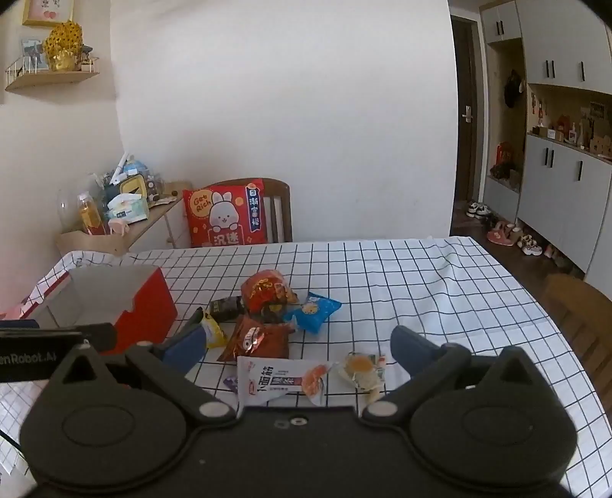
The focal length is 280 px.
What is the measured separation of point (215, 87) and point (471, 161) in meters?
2.76

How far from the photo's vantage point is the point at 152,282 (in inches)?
16.79

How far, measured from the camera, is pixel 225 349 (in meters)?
0.39

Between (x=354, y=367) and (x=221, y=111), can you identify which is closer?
(x=354, y=367)

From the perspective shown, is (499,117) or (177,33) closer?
(177,33)

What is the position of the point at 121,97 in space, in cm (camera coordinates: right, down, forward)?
(-87.9, -79.7, 101.1)

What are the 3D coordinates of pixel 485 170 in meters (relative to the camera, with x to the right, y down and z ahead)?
(1.985, -0.975, 2.498)

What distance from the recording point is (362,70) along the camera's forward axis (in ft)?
3.23

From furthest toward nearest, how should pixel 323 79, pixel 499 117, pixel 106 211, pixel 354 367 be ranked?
1. pixel 499 117
2. pixel 323 79
3. pixel 106 211
4. pixel 354 367

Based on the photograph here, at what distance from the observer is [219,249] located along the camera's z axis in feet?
2.35

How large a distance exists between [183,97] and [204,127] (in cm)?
18.1

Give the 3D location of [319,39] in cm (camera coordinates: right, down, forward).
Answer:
(7.6, -92.4, 92.2)

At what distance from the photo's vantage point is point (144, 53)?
915mm

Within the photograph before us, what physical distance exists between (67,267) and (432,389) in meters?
0.91

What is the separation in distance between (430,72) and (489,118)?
6.355ft

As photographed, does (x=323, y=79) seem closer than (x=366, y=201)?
Yes

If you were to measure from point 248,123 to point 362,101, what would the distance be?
1.636 ft

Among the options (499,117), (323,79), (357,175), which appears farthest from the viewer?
(499,117)

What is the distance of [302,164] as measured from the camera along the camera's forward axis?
3.970 ft

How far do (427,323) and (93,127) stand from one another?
54.46 inches

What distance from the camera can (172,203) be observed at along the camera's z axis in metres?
1.08

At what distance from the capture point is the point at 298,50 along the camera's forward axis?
95.3 cm

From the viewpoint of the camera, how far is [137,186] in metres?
1.04
